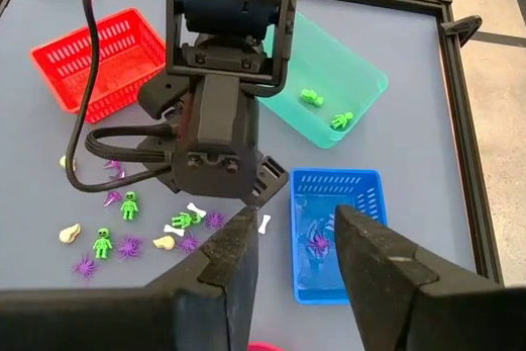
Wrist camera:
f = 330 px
> Give the fingertip-relative position of the purple spider at (86, 267), gripper frame. In centimeters, please. Digits only. Use signs: + is right and down and forward.
-21.5, 18.2, 21.7
> Please estimate the fingertips' distance from the blue tray at (326, 187). In centimeters, please. Digits only.
32.9
